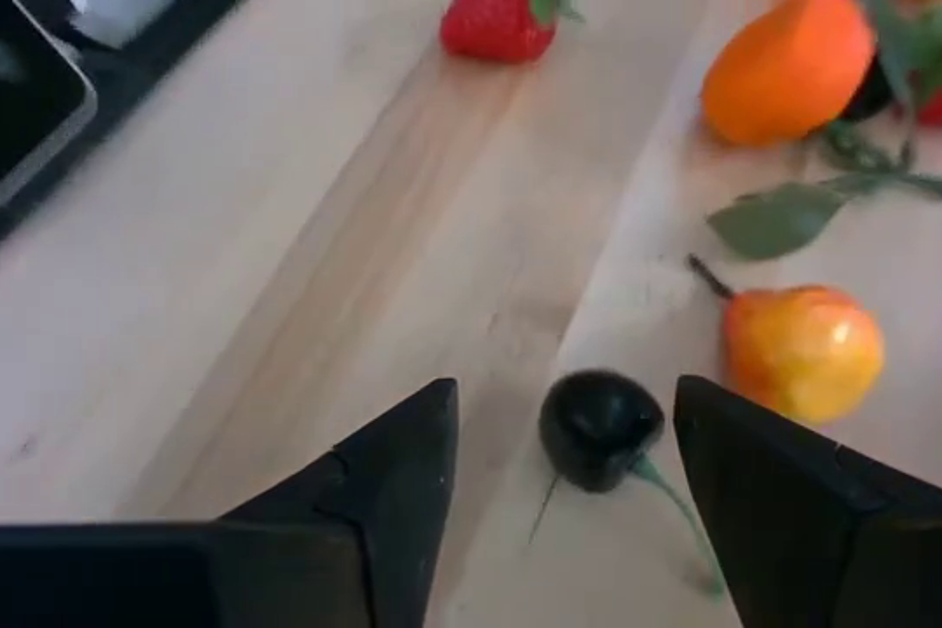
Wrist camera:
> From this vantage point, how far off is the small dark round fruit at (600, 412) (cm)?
11.5 centimeters
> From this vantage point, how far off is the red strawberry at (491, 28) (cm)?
16.4 centimeters
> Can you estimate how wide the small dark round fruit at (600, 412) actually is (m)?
0.023 meters
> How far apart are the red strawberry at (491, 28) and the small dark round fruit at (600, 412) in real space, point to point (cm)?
11.6 centimeters
